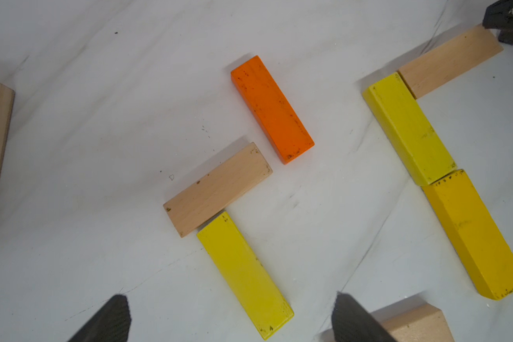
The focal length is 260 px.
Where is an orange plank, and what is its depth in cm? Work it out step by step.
Pixel: (272, 109)
Edge pixels: (242, 63), (299, 155)
Size in the image = √((299 - 242)² + (155 - 63)²) = 108 px
Real size ≈ 8.8 cm
Distance from the camera = focal length × real size / size in the image = 260 × 8.8 / 108 = 21.2 cm
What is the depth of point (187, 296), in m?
0.214
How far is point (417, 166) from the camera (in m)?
0.212
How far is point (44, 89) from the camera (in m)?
0.246
